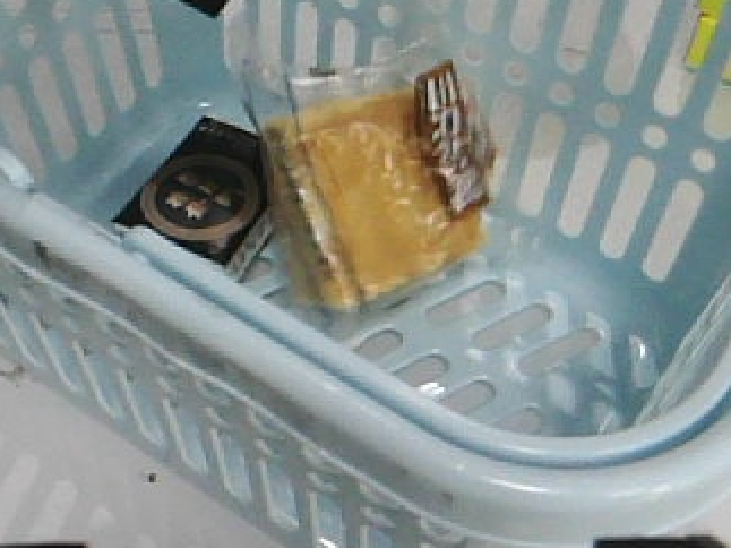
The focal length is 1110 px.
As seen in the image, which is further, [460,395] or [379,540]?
[460,395]

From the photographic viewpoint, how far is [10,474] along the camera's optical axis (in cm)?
41.7

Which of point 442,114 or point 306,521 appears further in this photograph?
point 442,114

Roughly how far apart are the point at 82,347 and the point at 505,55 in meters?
0.189

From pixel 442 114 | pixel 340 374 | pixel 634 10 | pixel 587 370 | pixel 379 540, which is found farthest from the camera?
pixel 587 370

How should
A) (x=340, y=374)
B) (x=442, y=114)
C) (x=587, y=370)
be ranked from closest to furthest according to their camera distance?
(x=340, y=374)
(x=442, y=114)
(x=587, y=370)

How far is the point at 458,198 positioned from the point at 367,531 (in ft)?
0.455

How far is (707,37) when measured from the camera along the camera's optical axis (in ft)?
1.223

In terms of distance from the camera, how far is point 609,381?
44.6cm

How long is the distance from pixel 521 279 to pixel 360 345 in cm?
7.6

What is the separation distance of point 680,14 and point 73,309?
0.710ft

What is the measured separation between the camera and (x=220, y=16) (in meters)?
0.497

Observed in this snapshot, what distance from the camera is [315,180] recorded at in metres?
0.411

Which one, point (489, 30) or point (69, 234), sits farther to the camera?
point (489, 30)

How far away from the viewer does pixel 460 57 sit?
17.15 inches

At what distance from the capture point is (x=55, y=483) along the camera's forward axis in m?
0.415

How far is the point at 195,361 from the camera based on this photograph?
0.246 m

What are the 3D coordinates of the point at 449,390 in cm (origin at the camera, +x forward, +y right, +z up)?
(43.8, 3.3, -4.6)

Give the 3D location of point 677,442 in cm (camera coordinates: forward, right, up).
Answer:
(22.7, 6.3, -3.4)

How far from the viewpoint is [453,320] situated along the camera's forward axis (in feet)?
1.506

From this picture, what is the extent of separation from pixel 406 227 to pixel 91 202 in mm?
154

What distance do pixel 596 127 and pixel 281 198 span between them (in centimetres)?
12.0

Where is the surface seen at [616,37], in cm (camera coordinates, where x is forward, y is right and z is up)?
(39.2, 8.6, 8.1)
